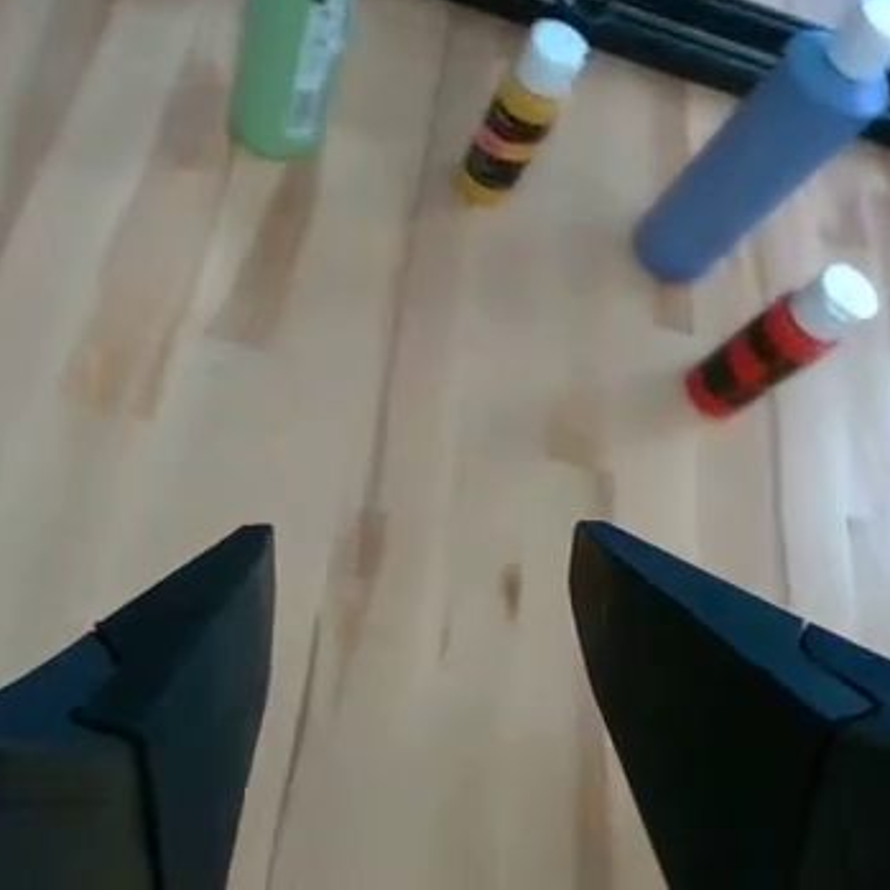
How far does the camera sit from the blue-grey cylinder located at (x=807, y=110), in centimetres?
35.7 centimetres
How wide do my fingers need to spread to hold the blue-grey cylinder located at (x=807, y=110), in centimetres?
4.7 centimetres
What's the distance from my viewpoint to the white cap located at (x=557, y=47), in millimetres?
377 millimetres
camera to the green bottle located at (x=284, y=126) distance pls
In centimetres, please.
41.9 centimetres
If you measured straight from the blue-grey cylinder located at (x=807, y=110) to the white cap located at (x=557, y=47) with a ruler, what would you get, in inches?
4.4 inches
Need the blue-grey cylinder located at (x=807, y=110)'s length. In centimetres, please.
13.8 centimetres
